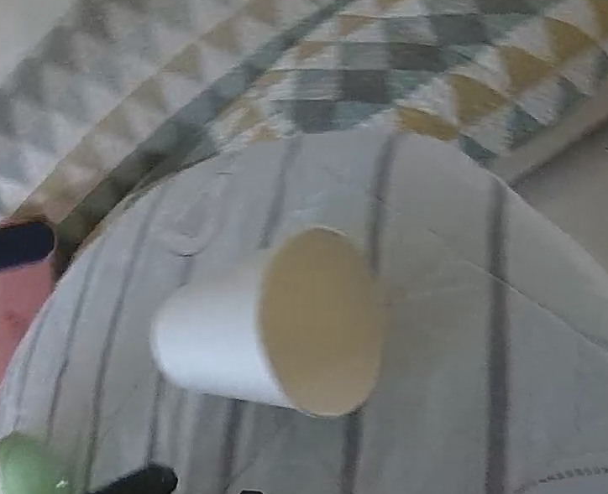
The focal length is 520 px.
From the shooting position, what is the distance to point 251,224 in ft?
1.02

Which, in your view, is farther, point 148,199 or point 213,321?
point 148,199

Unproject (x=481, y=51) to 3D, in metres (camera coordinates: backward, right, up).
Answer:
(-0.830, 0.285, 0.357)

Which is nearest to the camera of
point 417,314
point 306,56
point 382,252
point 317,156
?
point 417,314

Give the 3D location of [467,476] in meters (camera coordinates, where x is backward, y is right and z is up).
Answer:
(-0.168, 0.058, -0.083)

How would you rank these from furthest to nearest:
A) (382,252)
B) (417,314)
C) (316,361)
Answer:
1. (382,252)
2. (417,314)
3. (316,361)

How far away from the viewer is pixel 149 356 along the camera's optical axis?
30.6 cm

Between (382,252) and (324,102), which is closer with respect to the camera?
(382,252)

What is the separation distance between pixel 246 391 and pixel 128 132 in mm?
1142

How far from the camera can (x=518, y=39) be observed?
807mm

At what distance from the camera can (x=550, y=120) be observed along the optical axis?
0.85 metres

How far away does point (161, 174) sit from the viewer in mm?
1204

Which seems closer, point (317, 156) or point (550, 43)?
point (317, 156)

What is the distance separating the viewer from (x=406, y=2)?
3.478ft

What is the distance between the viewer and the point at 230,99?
1.22 meters

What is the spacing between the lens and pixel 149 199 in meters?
0.41

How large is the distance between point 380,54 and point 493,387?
3.004ft

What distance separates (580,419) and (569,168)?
3.288ft

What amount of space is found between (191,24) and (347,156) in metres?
1.00

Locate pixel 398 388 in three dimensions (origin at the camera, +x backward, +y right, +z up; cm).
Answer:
(-20.4, 3.8, -5.8)

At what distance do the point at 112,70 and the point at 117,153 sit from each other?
0.21 m

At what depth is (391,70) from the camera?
3.032 feet

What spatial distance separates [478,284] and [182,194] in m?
0.24
